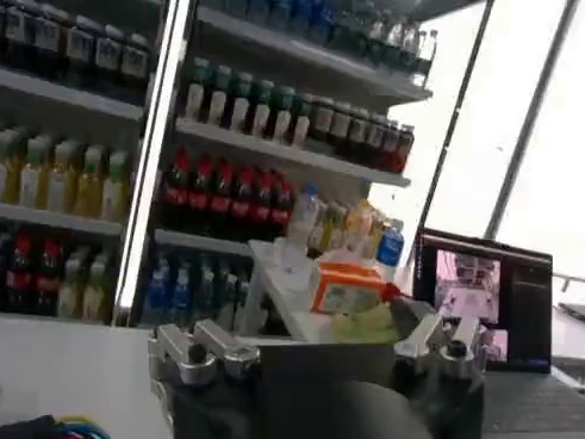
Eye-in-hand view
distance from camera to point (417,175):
2.188 m
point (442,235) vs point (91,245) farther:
Point (91,245)
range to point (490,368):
0.698 m
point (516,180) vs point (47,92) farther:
Point (516,180)
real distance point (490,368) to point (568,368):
0.365 m
